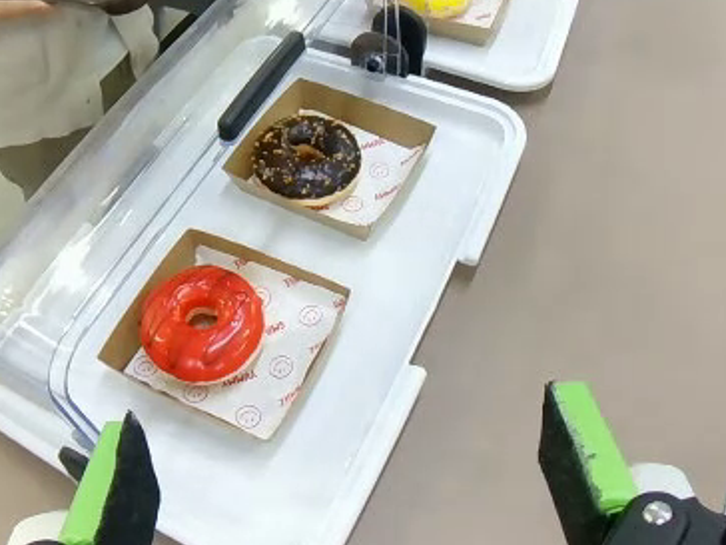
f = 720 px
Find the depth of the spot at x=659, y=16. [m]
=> 0.769 metres
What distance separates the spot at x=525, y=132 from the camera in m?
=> 0.621 metres
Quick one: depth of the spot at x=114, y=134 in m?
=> 0.426 metres
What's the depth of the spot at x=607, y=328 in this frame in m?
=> 0.547 metres
